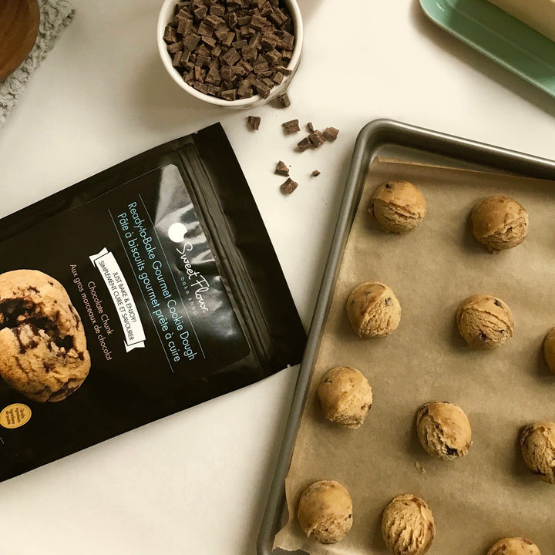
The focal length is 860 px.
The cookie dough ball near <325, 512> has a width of 36 millimeters.
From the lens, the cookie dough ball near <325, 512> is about 573 millimeters away.
